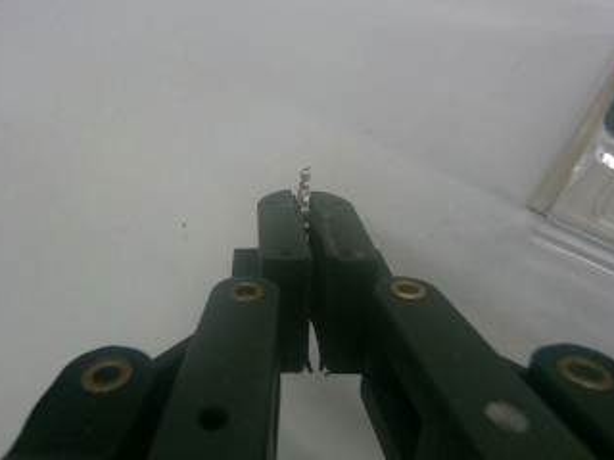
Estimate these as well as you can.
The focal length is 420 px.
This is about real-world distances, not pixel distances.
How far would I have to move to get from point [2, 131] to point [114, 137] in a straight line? 64 mm.
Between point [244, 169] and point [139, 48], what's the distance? 121 mm.
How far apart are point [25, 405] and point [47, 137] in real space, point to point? 130 mm.
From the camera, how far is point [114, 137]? 192 mm.
